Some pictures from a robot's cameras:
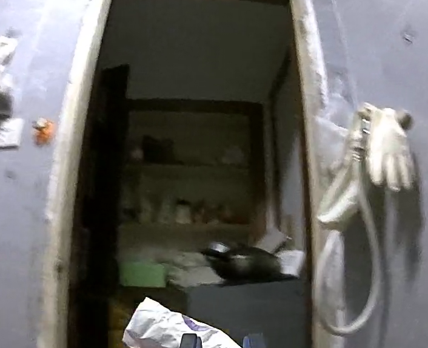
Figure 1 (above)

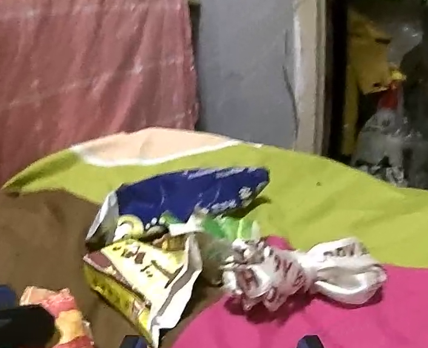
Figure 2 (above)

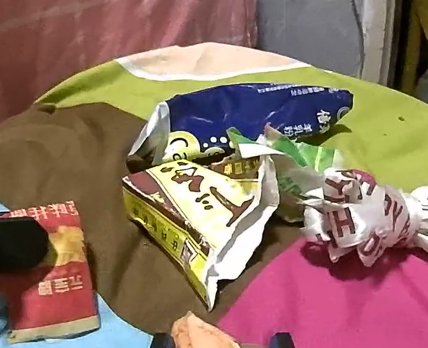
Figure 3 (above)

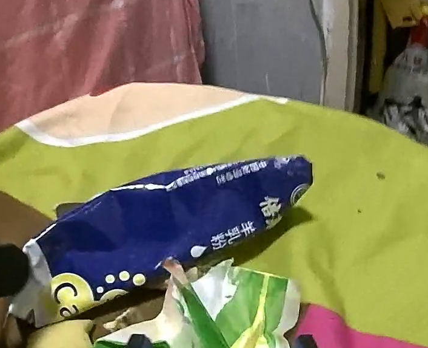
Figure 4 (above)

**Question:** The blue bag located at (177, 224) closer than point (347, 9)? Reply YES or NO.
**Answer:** YES

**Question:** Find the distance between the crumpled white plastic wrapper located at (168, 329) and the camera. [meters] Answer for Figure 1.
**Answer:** The z-distance from the camera to the crumpled white plastic wrapper located at (168, 329) is 0.13 m.

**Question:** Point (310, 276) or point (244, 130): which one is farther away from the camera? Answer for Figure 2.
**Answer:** Of the two, point (310, 276) and point (244, 130), the farther is point (244, 130).

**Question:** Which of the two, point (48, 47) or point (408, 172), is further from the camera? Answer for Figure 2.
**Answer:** Out of point (48, 47) and point (408, 172), the one further from the camera is point (408, 172).

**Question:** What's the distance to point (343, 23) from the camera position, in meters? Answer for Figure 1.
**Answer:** The camera depth at point (343, 23) is 1.16 m.

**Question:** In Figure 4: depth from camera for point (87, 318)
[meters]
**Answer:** The depth of point (87, 318) is 0.14 m.

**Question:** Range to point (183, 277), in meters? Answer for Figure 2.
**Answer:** The estimated depth of point (183, 277) from the camera is 0.19 m.

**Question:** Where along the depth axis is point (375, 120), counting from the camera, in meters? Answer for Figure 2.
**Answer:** The camera sees point (375, 120) at a depth of 1.51 m.

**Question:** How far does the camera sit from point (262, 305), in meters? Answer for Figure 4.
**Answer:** The camera's distance to point (262, 305) comes out to 0.13 m.

